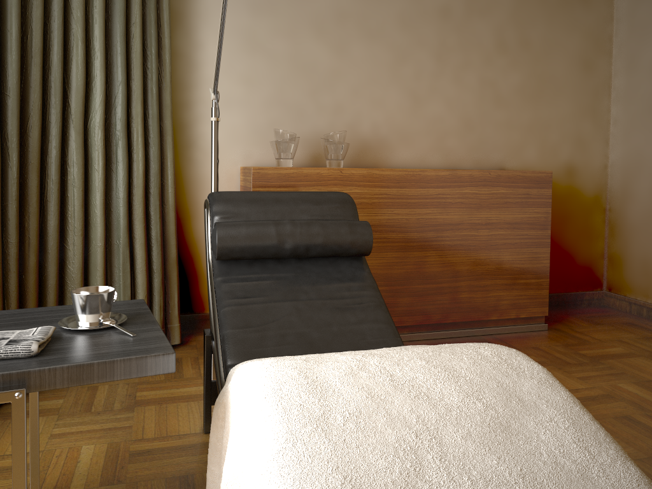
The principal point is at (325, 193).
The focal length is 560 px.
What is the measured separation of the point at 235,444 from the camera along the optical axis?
99 centimetres

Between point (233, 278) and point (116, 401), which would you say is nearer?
point (233, 278)

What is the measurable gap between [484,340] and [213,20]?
2.23m

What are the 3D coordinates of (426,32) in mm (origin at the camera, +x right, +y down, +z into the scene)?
(601, -959, 3349)

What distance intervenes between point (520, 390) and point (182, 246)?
7.45 ft

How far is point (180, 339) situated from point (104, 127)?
3.56ft

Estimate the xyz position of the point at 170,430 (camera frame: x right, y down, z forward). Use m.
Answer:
(-0.52, 0.80, 1.90)

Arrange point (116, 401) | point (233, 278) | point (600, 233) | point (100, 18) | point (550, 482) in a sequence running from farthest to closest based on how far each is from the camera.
point (600, 233) → point (100, 18) → point (116, 401) → point (233, 278) → point (550, 482)

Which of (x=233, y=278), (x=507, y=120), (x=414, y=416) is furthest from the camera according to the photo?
(x=507, y=120)

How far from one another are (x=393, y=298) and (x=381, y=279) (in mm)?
124

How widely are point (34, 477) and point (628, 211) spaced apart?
350 cm

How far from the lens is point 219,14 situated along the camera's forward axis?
3.01 meters

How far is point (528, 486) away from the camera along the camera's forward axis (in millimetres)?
838

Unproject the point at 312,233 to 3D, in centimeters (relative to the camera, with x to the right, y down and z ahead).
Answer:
(-5, 14, 196)

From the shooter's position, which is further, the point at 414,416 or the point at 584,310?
the point at 584,310

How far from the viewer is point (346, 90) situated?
10.6 ft

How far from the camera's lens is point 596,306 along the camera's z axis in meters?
3.75

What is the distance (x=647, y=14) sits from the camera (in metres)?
3.46

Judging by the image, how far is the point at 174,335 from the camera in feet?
9.03

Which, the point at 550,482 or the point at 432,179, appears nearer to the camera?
the point at 550,482

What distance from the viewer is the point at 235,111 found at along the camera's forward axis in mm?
3053

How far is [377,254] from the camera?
2.85 m

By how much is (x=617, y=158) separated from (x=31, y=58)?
11.2 ft
